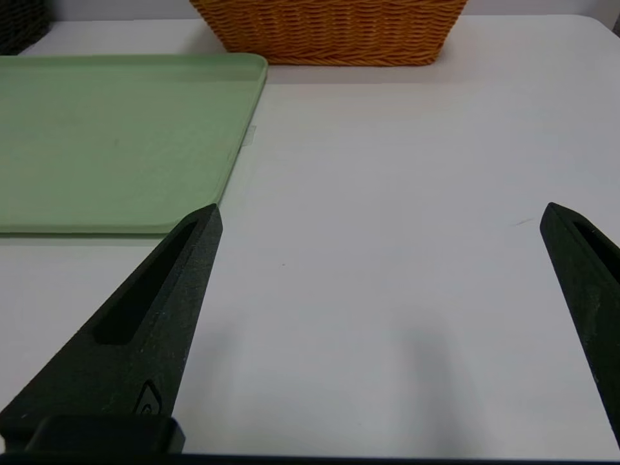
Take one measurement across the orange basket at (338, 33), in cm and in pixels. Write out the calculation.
Physical size ≈ 23.4 cm
Edge pixels: (214, 32), (448, 32)
Size in pixels = 448 - 214 = 234 px
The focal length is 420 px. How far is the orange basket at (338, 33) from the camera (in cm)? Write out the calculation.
Distance from the camera = focal length * physical size / size in pixels = 420 * 23.4 / 234 = 42.0 cm
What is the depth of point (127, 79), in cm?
41.6
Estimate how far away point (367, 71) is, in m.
0.430
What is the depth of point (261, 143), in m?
0.336
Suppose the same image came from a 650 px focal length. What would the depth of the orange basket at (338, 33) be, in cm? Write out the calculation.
Distance from the camera = focal length * physical size / size in pixels = 650 * 23.4 / 234 = 65.0 cm
